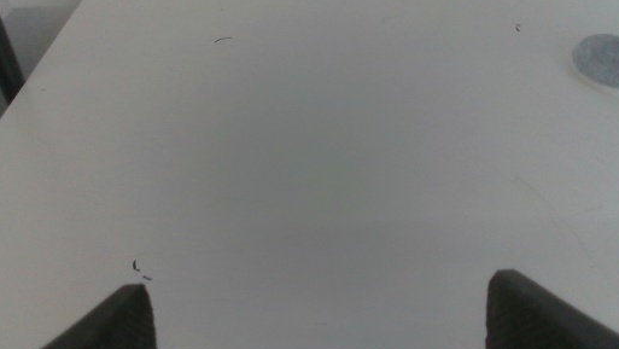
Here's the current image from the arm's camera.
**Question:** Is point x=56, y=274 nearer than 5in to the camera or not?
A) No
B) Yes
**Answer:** A

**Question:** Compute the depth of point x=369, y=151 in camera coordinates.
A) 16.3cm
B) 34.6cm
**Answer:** B

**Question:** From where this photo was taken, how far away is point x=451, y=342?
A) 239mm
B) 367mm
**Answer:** A

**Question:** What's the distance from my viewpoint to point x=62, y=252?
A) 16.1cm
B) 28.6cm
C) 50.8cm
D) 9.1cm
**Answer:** B

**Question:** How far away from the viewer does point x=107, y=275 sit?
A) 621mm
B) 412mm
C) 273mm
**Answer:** C

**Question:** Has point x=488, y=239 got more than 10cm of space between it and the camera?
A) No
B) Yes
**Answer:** B

